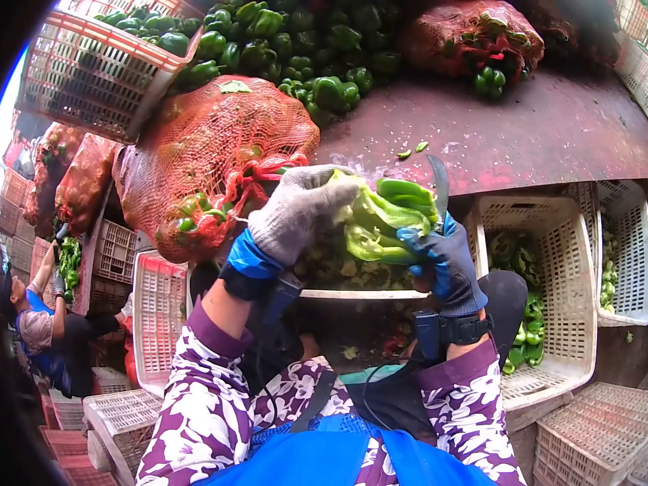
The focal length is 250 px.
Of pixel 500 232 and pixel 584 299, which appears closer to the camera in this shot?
pixel 584 299

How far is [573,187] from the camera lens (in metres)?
0.51

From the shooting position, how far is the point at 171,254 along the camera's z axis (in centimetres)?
38.1

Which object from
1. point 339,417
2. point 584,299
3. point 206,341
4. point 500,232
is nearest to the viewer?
point 206,341

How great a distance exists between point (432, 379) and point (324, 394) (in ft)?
0.63

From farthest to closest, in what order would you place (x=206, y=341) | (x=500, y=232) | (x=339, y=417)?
(x=500, y=232) > (x=339, y=417) > (x=206, y=341)

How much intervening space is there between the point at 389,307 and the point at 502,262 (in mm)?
396

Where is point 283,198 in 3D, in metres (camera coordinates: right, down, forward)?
(-0.043, -0.046, 0.258)

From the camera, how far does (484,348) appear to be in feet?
0.80

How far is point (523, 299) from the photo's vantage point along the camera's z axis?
0.878 feet

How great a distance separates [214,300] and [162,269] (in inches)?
31.04

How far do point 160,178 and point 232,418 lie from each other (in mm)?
394

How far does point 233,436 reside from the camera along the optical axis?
0.687 ft

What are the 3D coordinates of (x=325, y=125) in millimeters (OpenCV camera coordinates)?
(-4, -280, 552)

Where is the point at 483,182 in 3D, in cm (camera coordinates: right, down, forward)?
(32.1, -12.4, 42.1)

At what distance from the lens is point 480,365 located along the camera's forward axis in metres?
0.24

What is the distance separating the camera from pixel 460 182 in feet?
1.43

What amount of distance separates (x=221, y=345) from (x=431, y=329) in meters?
0.27

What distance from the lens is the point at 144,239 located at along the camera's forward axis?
65.6 centimetres

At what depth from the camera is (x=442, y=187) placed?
0.934ft

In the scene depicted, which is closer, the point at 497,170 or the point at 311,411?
the point at 311,411

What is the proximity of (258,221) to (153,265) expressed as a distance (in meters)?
0.82

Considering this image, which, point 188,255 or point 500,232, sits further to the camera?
point 500,232
